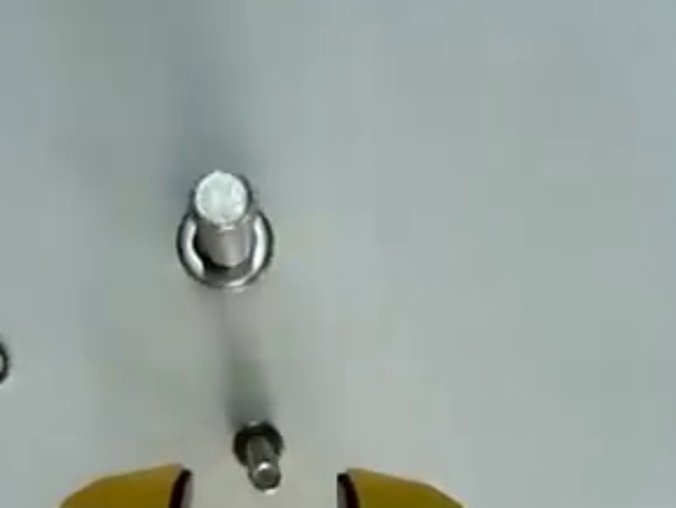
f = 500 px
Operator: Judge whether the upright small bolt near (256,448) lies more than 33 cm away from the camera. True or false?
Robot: False.
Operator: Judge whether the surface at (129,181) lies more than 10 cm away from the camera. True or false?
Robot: True.
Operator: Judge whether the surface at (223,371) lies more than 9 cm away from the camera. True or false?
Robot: True.
